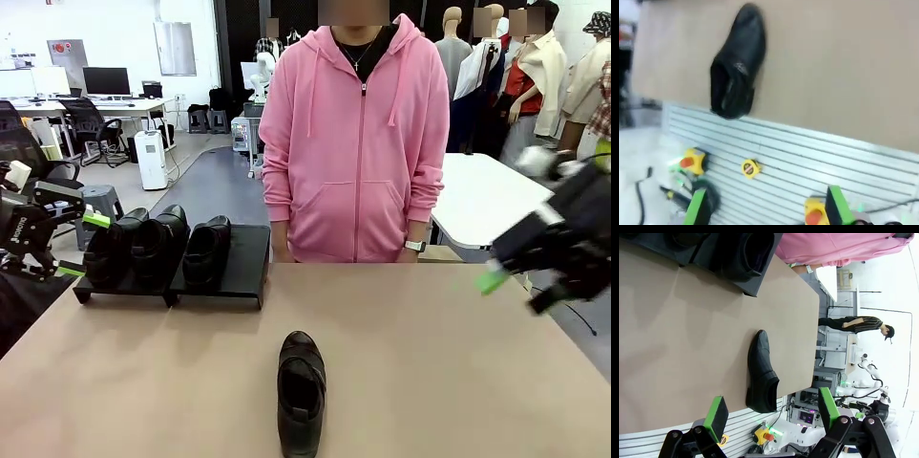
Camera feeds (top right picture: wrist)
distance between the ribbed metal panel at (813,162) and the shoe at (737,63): 346 mm
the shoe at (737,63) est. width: 104 mm
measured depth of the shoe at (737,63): 443 mm
